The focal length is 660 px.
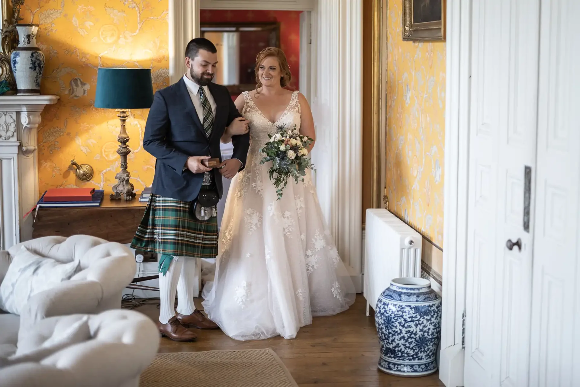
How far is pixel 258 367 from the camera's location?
3.39 metres

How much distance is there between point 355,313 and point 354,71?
5.45ft

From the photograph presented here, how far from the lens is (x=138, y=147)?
4.79 meters

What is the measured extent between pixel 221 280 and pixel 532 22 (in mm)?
2498

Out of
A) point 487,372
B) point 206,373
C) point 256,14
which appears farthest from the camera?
point 256,14

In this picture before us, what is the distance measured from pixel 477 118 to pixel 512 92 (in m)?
0.37

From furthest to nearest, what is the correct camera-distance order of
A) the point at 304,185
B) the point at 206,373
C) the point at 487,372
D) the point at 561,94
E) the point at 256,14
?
the point at 256,14 > the point at 304,185 > the point at 206,373 > the point at 487,372 > the point at 561,94

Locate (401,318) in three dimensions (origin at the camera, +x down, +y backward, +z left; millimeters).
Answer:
(610, -3227, -548)

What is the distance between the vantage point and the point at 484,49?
2758mm

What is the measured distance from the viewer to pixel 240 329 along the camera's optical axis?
387 centimetres

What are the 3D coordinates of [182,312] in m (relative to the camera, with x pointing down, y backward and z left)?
(0.73, -4.04, 0.66)

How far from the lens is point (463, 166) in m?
2.98

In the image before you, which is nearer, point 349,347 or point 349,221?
point 349,347

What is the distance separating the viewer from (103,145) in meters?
4.74

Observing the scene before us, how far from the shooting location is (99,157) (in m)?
4.75

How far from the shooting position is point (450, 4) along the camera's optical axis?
303cm

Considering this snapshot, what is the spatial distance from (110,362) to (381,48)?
137 inches

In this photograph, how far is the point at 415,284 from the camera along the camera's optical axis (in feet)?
11.2

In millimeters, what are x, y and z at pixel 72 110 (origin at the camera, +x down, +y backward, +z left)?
(-590, -4691, 1544)

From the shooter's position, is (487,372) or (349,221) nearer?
(487,372)

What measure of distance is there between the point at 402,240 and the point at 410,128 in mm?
748

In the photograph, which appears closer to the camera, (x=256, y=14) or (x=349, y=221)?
(x=349, y=221)

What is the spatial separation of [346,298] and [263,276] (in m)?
0.84
